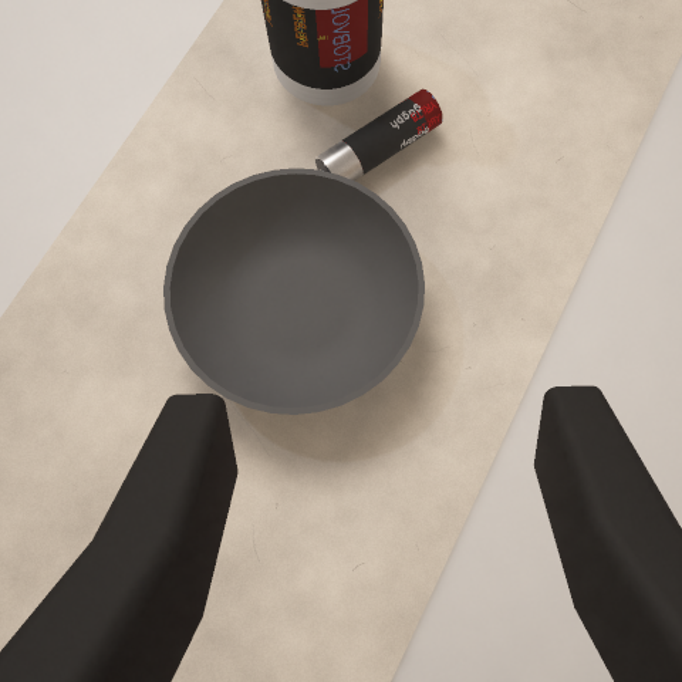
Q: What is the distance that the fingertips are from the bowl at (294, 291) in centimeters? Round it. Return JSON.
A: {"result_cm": 25}
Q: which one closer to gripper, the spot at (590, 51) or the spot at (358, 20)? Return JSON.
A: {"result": "spot at (358, 20)"}
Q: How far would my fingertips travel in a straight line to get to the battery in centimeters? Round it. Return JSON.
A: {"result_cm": 28}
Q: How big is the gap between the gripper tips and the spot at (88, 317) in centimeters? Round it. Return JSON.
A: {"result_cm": 29}
